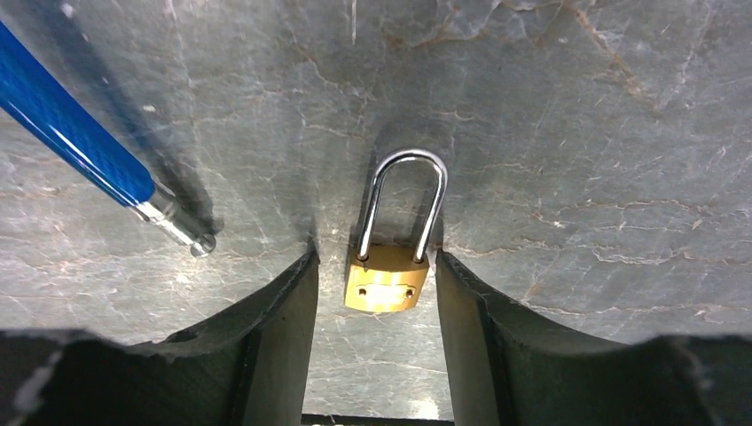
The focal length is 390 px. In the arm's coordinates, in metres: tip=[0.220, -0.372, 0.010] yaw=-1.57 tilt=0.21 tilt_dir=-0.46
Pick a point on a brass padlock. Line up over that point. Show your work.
Brass padlock: pixel (387, 272)
Spot straight below the gripper: (377, 261)
Offset right in the image ≈ 0.003 m
Offset up in the image ≈ 0.003 m
Image right, in the arm's axes = (cos(yaw), sin(yaw)) = (cos(-1.57), sin(-1.57)) = (0.001, -1.000)
Image up, in the arm's axes = (-sin(yaw), cos(yaw)) = (1.000, 0.001)
Move = offset right × image right + offset up × image up = 0.003 × (0.001, -1.000) + 0.003 × (1.000, 0.001) = (0.003, -0.003) m
Goal = tip + move = (0.220, -0.372) + (0.003, -0.003) = (0.223, -0.375) m
Length of the move = √(0.003² + (-0.003)²) = 0.004 m
Already lined up (within 0.02 m)? 0.004 < 0.02, so yes
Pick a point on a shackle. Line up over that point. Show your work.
Shackle: pixel (408, 154)
Spot straight below the gripper: (377, 261)
Offset right in the image ≈ 0.010 m
Offset up in the image ≈ 0.046 m
Image right, in the arm's axes = (cos(yaw), sin(yaw)) = (cos(-1.57), sin(-1.57)) = (0.001, -1.000)
Image up, in the arm's axes = (-sin(yaw), cos(yaw)) = (1.000, 0.001)
Move = offset right × image right + offset up × image up = 0.010 × (0.001, -1.000) + 0.046 × (1.000, 0.001) = (0.046, -0.010) m
Goal = tip + move = (0.220, -0.372) + (0.046, -0.010) = (0.266, -0.382) m
Length of the move = √(0.046² + (-0.010)²) = 0.047 m
Already lined up (within 0.02 m)? 0.047 ≥ 0.02, so no
